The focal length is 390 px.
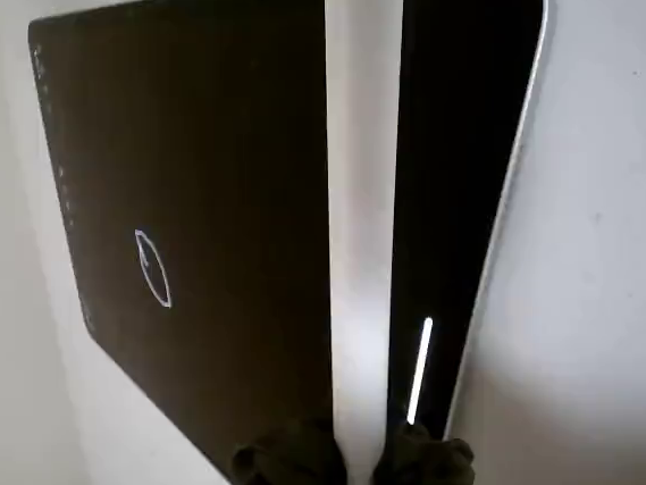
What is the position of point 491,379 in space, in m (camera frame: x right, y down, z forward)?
(0.033, 0.027, 0.079)

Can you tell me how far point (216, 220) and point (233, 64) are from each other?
4.7 centimetres

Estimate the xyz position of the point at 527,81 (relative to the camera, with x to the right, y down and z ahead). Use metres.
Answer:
(0.030, -0.024, 0.063)

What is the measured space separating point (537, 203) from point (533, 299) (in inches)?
0.65

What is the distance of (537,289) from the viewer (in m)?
0.069

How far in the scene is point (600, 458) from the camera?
7.0 cm

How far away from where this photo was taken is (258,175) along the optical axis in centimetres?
10.8

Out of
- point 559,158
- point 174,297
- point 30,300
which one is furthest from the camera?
point 30,300

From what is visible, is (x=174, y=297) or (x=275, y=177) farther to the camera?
(x=174, y=297)

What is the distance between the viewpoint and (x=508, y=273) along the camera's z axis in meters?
0.072

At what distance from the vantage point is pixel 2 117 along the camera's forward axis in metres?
0.339

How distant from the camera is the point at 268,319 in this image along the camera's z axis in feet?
0.398

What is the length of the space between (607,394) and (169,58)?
137 millimetres

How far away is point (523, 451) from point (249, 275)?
0.083m

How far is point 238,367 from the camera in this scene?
0.469ft

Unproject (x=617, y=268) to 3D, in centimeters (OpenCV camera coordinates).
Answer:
(4.3, 0.4, 6.2)

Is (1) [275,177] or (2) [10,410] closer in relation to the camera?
(1) [275,177]

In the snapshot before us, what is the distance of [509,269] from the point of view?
0.072 meters

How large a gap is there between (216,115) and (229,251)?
4.2 centimetres

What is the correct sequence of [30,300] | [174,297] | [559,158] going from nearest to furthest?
[559,158], [174,297], [30,300]

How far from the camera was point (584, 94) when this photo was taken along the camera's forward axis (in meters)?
0.059
